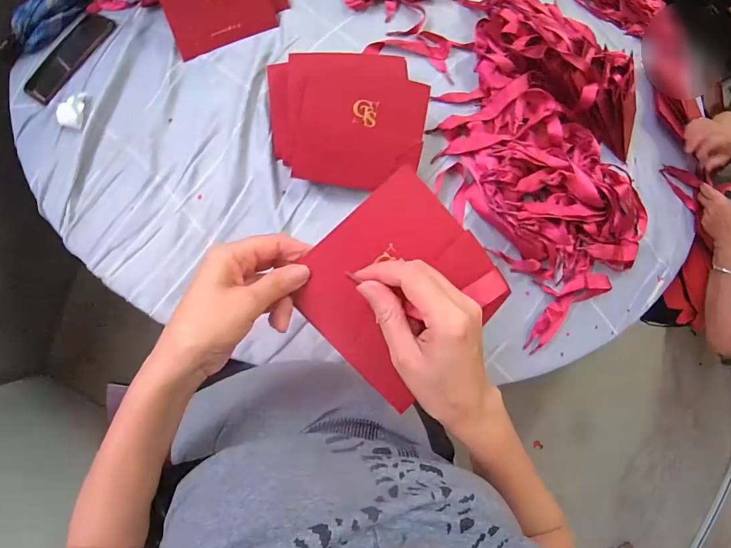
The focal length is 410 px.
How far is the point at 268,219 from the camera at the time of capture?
45.3 centimetres

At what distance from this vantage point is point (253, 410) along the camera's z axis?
0.334 m

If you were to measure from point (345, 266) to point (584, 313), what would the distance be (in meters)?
0.399

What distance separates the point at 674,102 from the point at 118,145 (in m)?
0.911

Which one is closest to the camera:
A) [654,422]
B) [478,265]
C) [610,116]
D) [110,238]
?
[478,265]

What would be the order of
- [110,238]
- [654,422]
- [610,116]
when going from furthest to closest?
[654,422], [610,116], [110,238]

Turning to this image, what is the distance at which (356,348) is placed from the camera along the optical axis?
29.7 cm

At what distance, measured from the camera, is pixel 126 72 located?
1.489 ft

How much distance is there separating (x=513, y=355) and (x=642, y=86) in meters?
0.587

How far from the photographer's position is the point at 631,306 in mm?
538

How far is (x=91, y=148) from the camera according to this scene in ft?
1.446

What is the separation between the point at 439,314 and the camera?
0.237 m

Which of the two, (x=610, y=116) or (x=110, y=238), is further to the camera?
(x=610, y=116)

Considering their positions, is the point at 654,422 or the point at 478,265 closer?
the point at 478,265

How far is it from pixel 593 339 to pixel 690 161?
43.7 centimetres

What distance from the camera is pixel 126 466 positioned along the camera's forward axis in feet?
0.728

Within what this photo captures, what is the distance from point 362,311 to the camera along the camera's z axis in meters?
0.293

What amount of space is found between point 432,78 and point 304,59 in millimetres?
187

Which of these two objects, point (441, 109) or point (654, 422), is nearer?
point (441, 109)

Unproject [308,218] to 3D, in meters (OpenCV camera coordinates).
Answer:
(-0.064, -0.065, 0.467)

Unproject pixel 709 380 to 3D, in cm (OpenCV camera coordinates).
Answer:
(175.6, 45.6, 147.5)

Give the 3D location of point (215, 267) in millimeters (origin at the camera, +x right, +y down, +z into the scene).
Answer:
(-96, -5, 251)

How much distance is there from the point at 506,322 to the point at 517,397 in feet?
3.588
